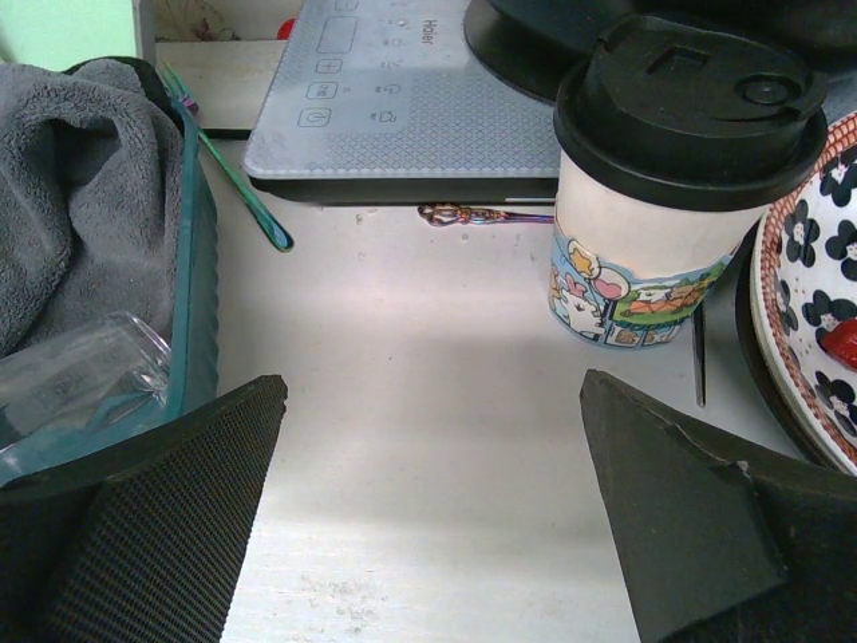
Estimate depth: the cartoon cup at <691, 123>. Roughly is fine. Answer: Approximately 16 cm.
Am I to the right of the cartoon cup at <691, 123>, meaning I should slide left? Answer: No.
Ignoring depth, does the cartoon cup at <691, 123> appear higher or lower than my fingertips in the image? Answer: Higher.
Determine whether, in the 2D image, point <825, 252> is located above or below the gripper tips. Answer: Above.
